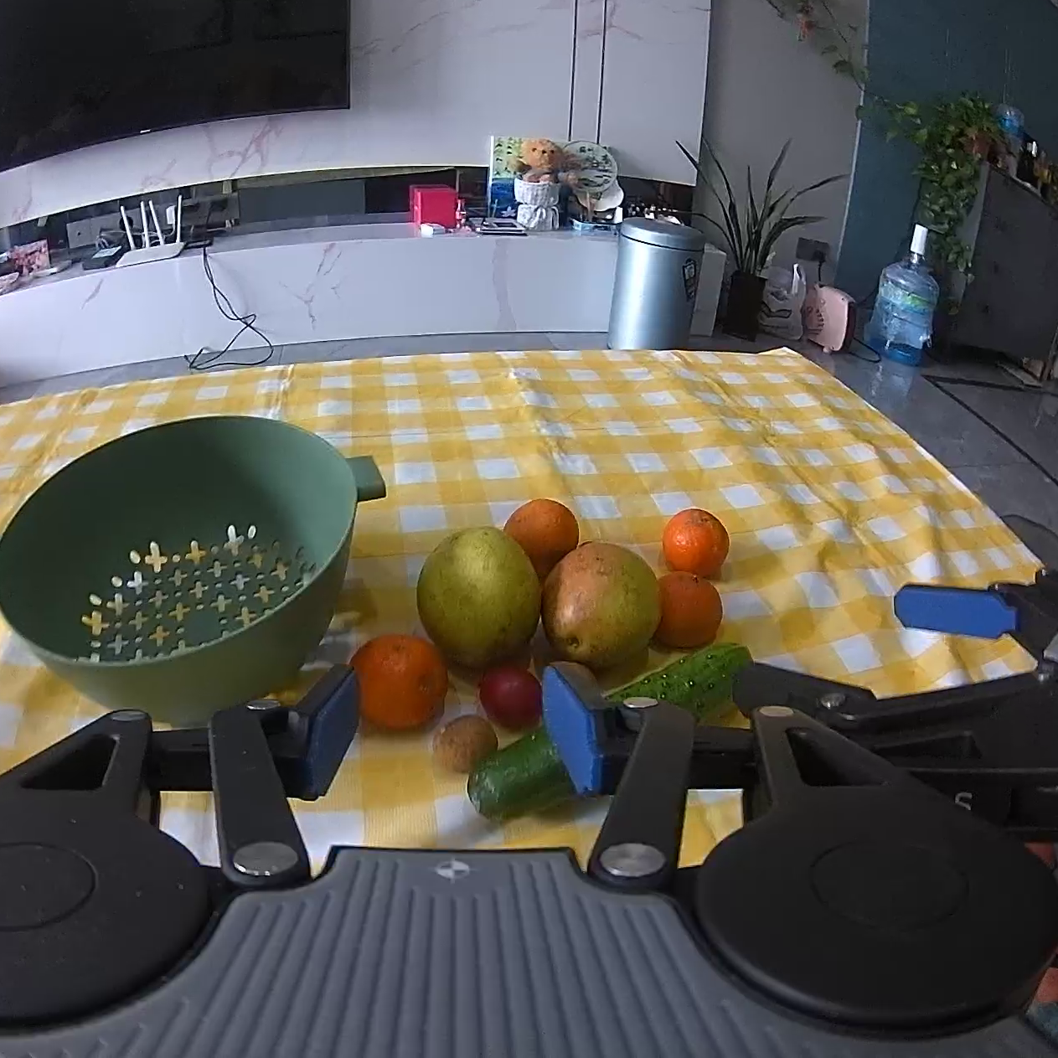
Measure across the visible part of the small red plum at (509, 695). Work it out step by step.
Actual size ~ 3.2 cm
Edge pixels: (509, 665), (509, 730)
Apparent size = 730 - 665 = 65 px
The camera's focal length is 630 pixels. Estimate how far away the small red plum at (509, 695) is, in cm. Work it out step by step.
Depth = focal length * actual size / apparent size = 630 * 3.2 / 65 = 31.0 cm
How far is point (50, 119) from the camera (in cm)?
128.4
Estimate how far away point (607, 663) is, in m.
0.301
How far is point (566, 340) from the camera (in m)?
1.824
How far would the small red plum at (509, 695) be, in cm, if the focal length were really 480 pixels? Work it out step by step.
Depth = focal length * actual size / apparent size = 480 * 3.2 / 65 = 23.6 cm
